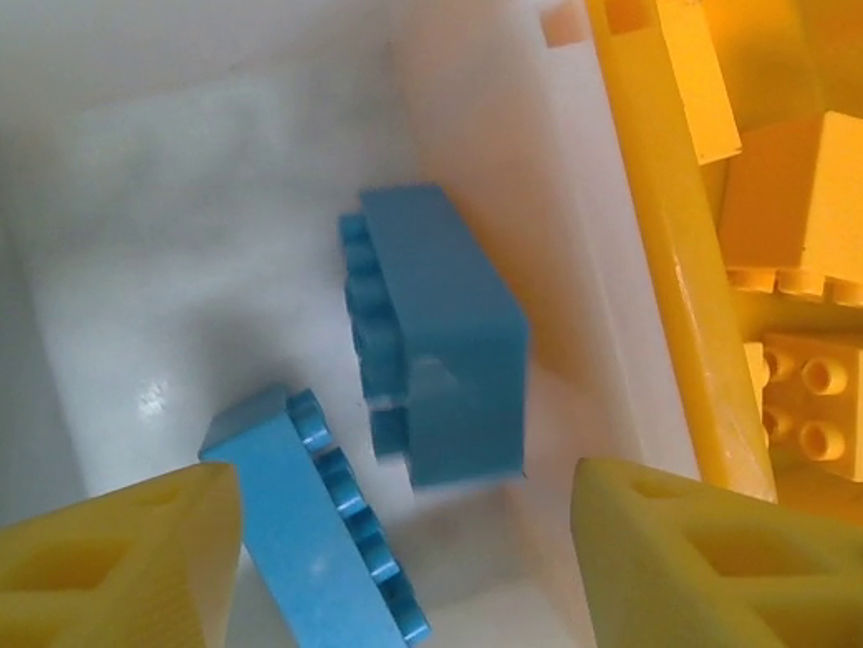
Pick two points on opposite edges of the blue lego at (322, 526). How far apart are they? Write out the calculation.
Actual size ≈ 2.4 cm
Edge pixels: (254, 561), (366, 504)
Size in the image = √((366 − 254)² + (561 − 504)²) = 126 px
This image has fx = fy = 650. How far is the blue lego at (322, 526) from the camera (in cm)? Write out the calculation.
Distance from the camera = focal length × actual size ÷ size in the image = 650 × 2.4 ÷ 126 = 12.4 cm
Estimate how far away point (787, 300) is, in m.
0.181
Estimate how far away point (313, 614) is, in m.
0.127
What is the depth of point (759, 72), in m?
0.182
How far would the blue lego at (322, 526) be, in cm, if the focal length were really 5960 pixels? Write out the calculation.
Distance from the camera = focal length × actual size ÷ size in the image = 5960 × 2.4 ÷ 126 = 113.5 cm
